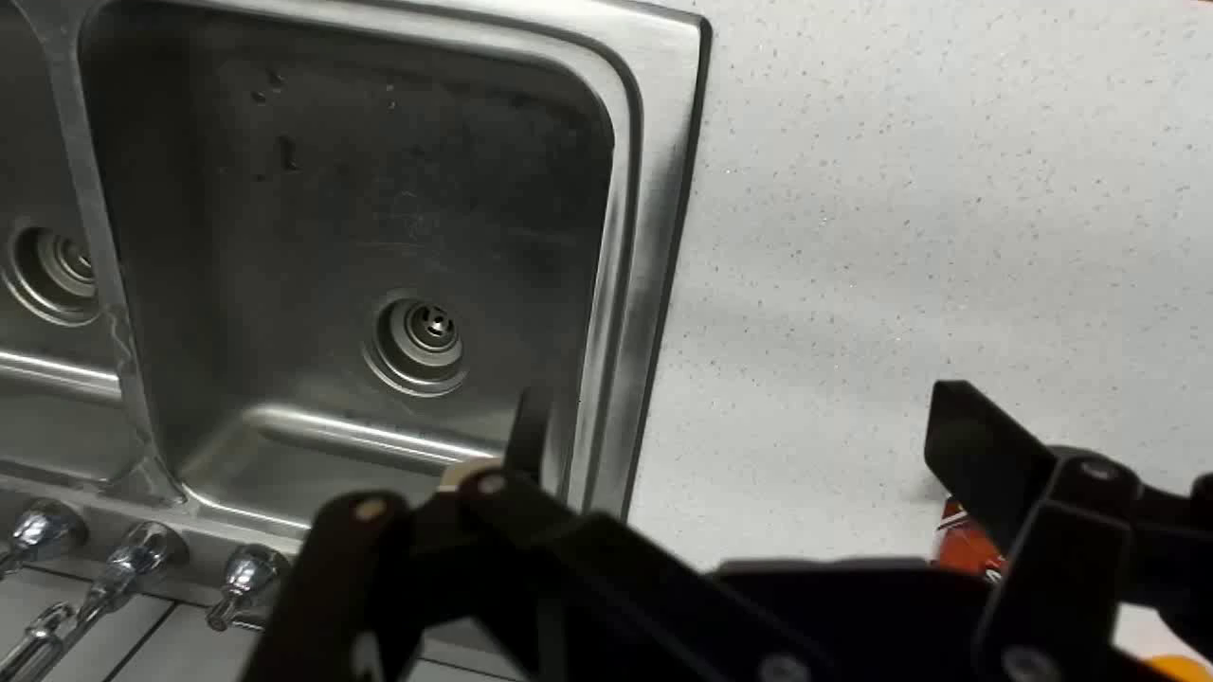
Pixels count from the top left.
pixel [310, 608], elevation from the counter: 37 cm
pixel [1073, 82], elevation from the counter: 0 cm
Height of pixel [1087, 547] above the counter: 35 cm
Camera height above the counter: 42 cm
